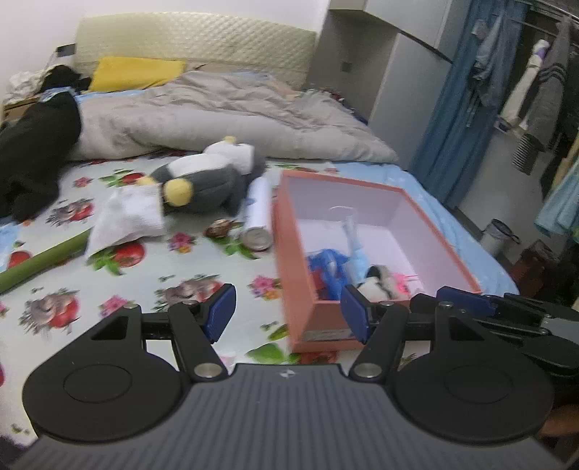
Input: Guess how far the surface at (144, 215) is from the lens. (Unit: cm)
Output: It's about 44.8 centimetres away.
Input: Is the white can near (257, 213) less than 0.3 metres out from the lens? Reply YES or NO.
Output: NO
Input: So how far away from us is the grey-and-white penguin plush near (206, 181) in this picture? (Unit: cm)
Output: It's roughly 47.8 centimetres from the lens.
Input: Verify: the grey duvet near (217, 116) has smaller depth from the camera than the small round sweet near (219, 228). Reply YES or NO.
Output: NO
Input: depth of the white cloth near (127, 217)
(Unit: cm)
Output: About 42.7 centimetres from the camera.
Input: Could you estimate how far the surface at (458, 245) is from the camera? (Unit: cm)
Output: Maybe 70.7 centimetres.
